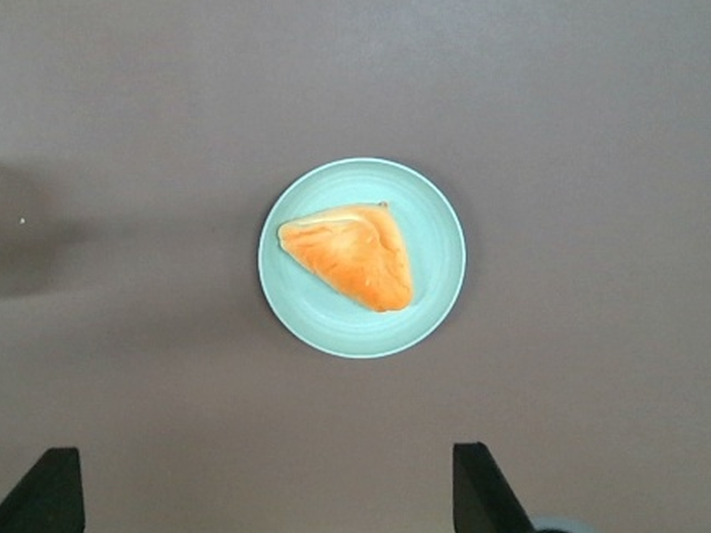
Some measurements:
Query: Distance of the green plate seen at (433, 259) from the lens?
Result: about 626 millimeters
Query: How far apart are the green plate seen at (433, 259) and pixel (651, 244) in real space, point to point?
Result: about 218 millimeters
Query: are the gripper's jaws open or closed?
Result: the jaws are open, with a wide gap between them.
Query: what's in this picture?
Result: a golden-brown, triangular pastry-looking item sits on a round light teal plate on a plain greyish-brown surface, with two dark gripper fingers at the bottom edge.
